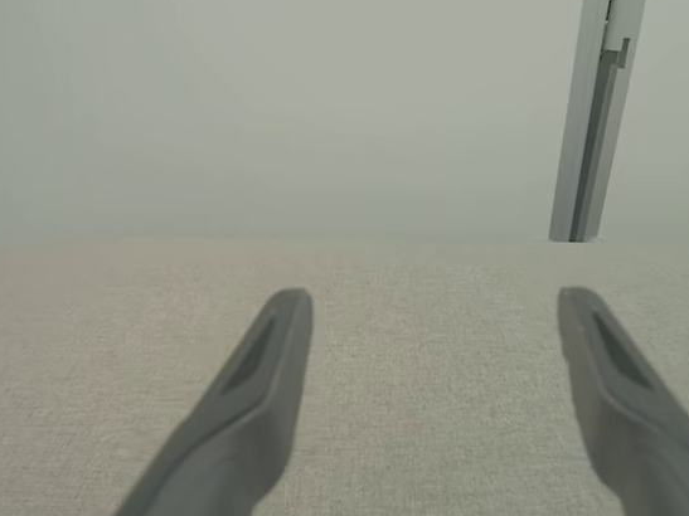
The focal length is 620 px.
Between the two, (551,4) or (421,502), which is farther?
(551,4)

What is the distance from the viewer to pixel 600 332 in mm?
89

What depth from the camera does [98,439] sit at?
0.304 m

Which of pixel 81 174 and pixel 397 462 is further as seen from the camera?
pixel 81 174

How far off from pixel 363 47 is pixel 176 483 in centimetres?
66.1

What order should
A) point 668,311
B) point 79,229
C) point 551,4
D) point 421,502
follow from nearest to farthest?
point 421,502 → point 668,311 → point 551,4 → point 79,229

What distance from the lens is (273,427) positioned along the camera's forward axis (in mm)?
81

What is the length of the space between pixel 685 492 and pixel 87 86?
74.9cm

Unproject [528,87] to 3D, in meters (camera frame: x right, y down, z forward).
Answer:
(0.212, -0.197, 0.687)

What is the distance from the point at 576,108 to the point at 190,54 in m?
0.439

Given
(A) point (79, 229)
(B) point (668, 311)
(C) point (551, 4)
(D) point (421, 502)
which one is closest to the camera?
(D) point (421, 502)

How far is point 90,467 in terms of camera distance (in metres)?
0.289

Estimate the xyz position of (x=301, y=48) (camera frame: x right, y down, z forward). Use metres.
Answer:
(-0.046, -0.229, 0.682)

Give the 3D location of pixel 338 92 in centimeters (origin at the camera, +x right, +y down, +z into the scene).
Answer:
(-0.7, -18.7, 70.3)

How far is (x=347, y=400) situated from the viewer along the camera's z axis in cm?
31.5

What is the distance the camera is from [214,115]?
0.720 meters

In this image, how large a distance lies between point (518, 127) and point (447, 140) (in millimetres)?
85

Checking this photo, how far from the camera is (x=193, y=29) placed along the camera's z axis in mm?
677

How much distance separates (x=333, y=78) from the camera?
0.695 m

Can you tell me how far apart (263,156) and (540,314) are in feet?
1.471

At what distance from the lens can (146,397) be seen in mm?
329

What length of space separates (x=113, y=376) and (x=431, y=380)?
0.164 meters

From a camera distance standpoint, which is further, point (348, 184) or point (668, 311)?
point (348, 184)
